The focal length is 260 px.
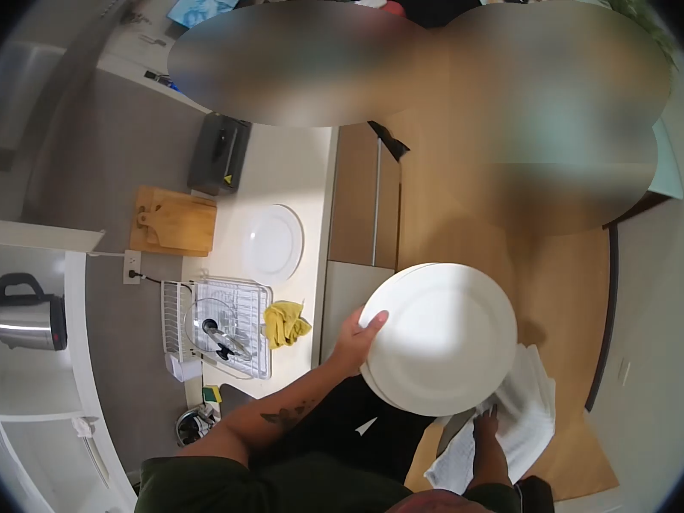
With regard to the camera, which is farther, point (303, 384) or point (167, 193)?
point (167, 193)

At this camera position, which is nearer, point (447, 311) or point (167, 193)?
point (447, 311)

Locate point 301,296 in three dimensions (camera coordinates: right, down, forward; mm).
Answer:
(-113, 111, 727)

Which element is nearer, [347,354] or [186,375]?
[347,354]

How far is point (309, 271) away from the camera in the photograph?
0.724m

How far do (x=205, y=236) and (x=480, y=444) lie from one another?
1.103 m

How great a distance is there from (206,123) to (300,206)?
539mm

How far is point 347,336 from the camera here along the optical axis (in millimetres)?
376

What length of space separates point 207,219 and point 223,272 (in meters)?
0.218

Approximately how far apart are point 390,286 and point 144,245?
0.850 m

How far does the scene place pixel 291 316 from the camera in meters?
0.720

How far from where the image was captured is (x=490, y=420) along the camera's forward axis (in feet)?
1.751

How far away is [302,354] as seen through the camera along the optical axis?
0.715 meters

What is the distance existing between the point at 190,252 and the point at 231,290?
0.231 metres

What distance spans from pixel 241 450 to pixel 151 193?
87.4 centimetres

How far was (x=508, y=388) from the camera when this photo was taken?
0.551 m

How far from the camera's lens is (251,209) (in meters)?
0.858

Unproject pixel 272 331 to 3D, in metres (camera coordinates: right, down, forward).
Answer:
(-0.199, 0.214, 0.711)

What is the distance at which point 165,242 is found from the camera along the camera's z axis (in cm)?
79.2

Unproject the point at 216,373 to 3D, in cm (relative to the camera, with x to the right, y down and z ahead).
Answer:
(-50.7, 46.9, 90.2)

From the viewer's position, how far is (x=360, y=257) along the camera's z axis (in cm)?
101.6
